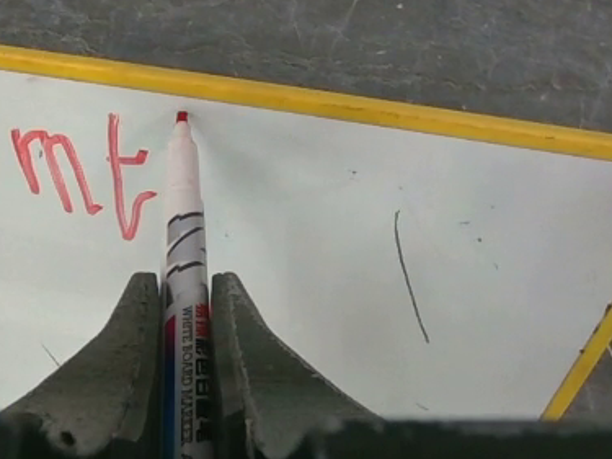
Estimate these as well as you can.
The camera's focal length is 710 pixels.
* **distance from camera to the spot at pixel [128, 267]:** 23.0 centimeters.
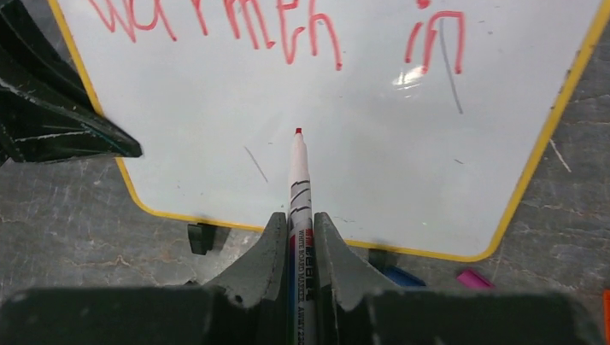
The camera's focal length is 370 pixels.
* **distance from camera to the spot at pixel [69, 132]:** 26.4 centimeters.
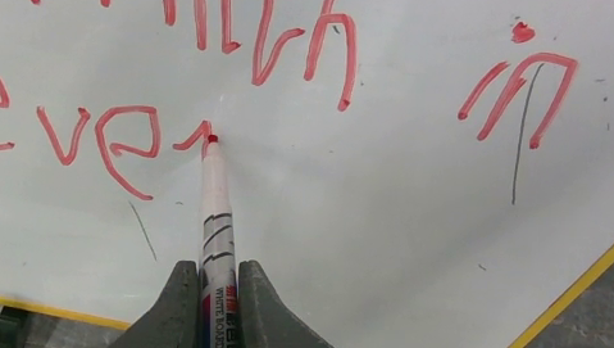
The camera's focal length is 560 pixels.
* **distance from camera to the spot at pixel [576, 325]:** 33.6 centimeters.
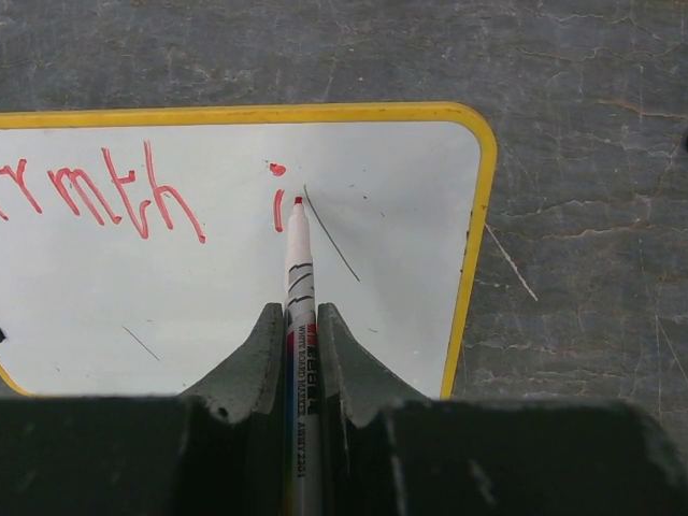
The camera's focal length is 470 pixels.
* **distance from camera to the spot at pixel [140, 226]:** 20.9 centimeters.
